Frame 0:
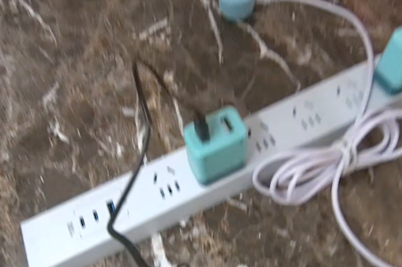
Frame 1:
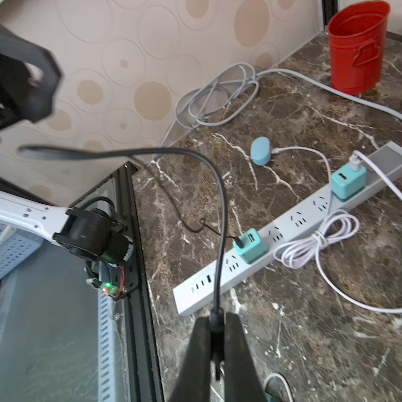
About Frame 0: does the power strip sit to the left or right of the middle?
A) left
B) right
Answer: A) left
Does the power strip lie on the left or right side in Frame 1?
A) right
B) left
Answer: A) right
